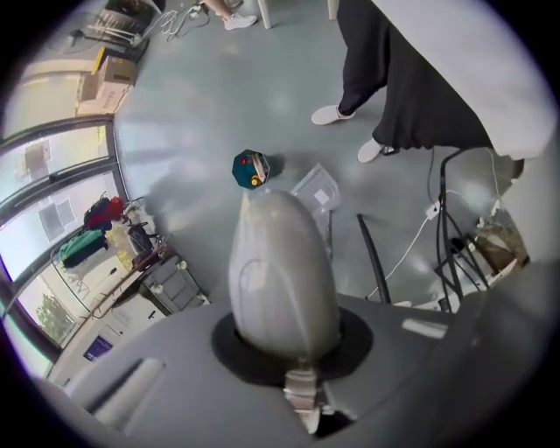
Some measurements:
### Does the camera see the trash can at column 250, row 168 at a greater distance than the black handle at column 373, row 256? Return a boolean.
true

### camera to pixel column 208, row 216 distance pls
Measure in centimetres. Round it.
approximately 124 centimetres

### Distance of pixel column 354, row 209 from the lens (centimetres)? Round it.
approximately 94 centimetres

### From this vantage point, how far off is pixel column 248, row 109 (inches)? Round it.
approximately 29 inches

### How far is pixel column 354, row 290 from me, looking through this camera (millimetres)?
approximately 1358 millimetres

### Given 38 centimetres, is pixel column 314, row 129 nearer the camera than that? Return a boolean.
false

